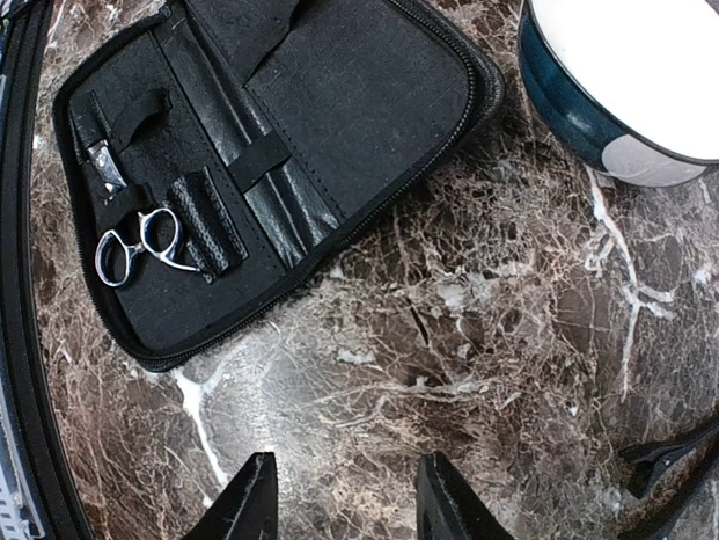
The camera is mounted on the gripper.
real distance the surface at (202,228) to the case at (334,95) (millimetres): 85
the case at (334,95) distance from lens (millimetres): 158
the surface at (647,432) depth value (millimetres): 145
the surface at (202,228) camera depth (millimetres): 175
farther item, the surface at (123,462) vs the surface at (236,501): surface at (123,462)
